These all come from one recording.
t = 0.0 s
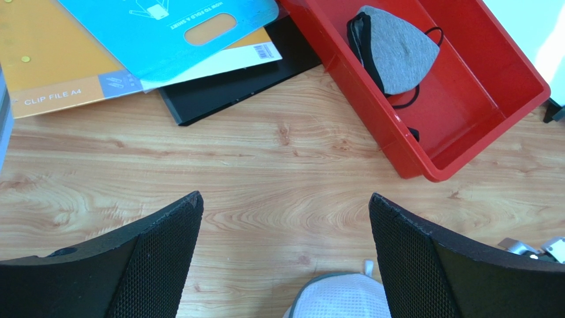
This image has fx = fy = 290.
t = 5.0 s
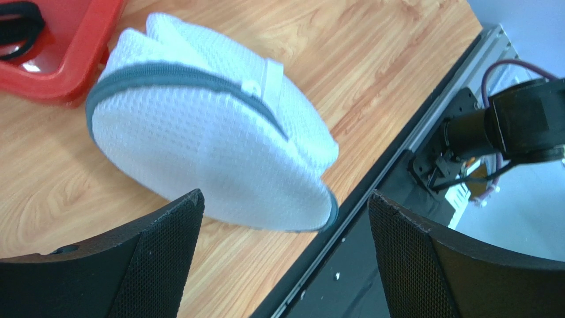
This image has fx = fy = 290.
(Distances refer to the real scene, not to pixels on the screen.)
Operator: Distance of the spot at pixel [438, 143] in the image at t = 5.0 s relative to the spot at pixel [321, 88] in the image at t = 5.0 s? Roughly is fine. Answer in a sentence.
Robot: The distance is about 19 cm.
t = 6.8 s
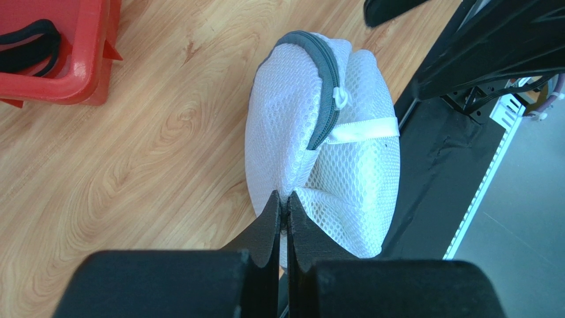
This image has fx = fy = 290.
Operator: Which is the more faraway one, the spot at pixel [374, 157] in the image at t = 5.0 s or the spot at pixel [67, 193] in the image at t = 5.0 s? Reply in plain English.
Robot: Looks like the spot at pixel [374, 157] in the image at t = 5.0 s.
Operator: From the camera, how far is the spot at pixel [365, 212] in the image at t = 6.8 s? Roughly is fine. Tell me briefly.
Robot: About 15 cm.
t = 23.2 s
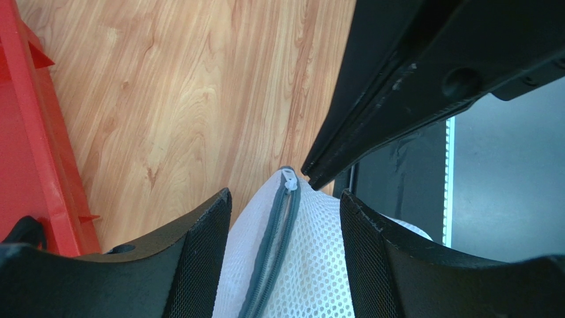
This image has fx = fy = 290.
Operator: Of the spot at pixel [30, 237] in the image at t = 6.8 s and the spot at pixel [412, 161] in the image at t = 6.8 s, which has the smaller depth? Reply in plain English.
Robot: The spot at pixel [30, 237] in the image at t = 6.8 s, I think.
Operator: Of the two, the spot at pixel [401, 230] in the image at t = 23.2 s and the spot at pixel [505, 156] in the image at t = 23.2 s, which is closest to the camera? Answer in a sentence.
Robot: The nearer one is the spot at pixel [401, 230] in the image at t = 23.2 s.
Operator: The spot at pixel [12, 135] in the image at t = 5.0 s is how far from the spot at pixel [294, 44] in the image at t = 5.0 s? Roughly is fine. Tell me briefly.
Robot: About 26 cm apart.
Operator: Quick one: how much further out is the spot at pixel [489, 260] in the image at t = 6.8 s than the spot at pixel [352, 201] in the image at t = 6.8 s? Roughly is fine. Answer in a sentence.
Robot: That's about 18 cm.
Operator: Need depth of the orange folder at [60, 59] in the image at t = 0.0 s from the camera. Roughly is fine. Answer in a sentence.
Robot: That's 33 cm.
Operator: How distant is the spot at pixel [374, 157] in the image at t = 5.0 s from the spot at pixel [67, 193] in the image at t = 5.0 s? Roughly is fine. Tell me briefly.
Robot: About 31 cm.
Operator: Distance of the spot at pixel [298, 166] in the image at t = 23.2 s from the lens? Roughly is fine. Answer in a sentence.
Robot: I'd estimate 34 cm.
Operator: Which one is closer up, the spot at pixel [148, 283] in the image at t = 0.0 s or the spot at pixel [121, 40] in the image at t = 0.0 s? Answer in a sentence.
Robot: The spot at pixel [148, 283] in the image at t = 0.0 s is the nearer one.
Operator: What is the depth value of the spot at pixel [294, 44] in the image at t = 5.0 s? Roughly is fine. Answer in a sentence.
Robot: It's 33 cm away.
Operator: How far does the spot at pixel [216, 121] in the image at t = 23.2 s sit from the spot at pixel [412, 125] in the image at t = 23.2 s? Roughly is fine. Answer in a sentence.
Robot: The distance is about 28 cm.
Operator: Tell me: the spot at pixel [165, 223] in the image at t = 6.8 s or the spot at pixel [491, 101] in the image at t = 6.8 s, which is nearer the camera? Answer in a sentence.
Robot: The spot at pixel [165, 223] in the image at t = 6.8 s is in front.
